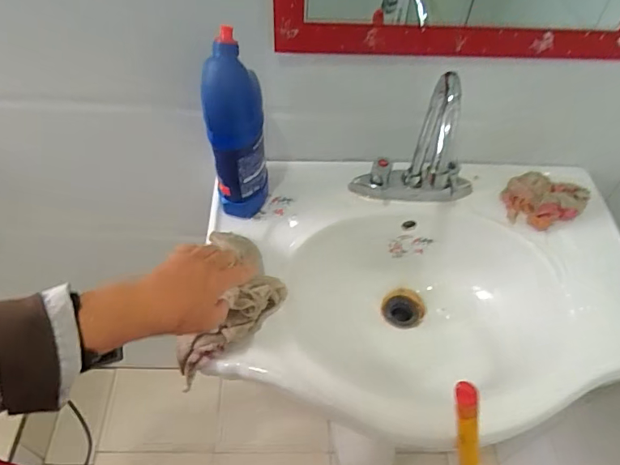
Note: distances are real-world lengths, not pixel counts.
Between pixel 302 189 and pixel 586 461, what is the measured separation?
885 millimetres

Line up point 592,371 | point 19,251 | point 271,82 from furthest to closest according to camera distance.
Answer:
1. point 19,251
2. point 271,82
3. point 592,371

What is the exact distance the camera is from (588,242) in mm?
669

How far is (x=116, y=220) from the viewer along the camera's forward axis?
3.175 feet

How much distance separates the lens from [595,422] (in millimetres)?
1044

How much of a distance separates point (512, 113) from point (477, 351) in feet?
1.19

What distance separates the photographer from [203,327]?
47.3cm

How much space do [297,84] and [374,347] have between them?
1.389ft

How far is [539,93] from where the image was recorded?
705 millimetres

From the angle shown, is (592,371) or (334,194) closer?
(592,371)

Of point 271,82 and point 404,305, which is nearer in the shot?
point 271,82

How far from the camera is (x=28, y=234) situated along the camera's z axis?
98.6 cm

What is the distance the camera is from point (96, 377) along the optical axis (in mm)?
1347

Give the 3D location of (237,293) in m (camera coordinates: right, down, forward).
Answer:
(-0.087, 0.074, 0.587)

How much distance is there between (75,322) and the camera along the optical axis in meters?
0.40

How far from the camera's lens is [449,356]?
74.1 centimetres

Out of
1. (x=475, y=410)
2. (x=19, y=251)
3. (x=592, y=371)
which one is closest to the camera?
(x=475, y=410)

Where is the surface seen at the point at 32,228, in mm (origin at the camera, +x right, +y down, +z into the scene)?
(-558, -9, 973)

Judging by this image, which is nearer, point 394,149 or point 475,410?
point 475,410

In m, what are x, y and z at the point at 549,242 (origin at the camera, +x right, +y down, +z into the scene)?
(0.350, 0.015, 0.706)

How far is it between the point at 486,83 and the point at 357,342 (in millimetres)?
432

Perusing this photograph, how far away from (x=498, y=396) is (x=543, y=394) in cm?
5.1

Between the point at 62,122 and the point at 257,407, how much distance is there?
0.91m
